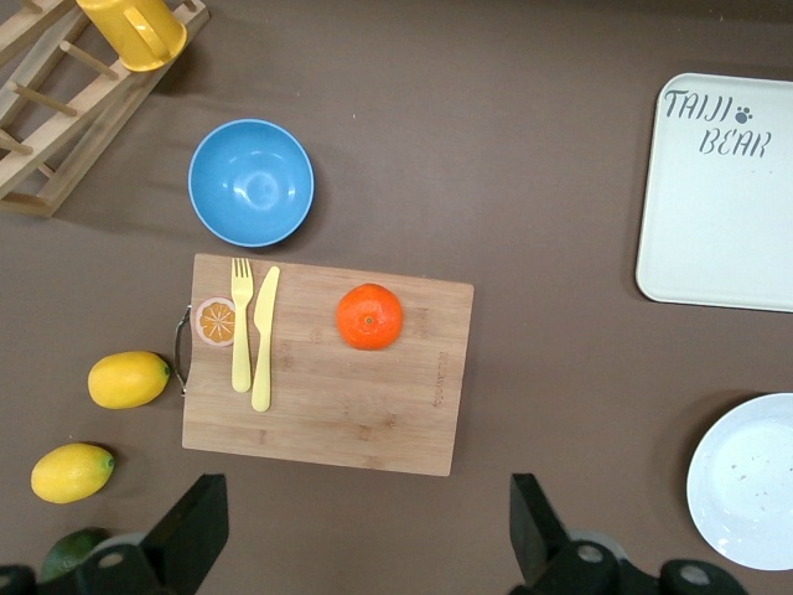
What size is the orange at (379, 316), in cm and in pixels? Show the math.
Real size ≈ 7.2 cm
Edge pixels: (336, 316), (403, 316)
Size in pixels = 403 - 336 = 67 px
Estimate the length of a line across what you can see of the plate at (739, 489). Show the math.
Real size ≈ 19.8 cm
Edge pixels: (739, 405), (739, 563)
Size in pixels = 563 - 405 = 158 px
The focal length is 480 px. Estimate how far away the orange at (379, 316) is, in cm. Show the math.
Depth = focal length × real size / size in pixels = 480 × 7.2 / 67 = 51.6 cm
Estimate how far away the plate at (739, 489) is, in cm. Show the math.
Depth = focal length × real size / size in pixels = 480 × 19.8 / 158 = 60.2 cm
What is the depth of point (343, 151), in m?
0.564
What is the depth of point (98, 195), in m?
0.567
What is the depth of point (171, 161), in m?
0.564
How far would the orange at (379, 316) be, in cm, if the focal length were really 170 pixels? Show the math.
Depth = focal length × real size / size in pixels = 170 × 7.2 / 67 = 18.3 cm
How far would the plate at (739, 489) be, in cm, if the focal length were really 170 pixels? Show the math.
Depth = focal length × real size / size in pixels = 170 × 19.8 / 158 = 21.3 cm
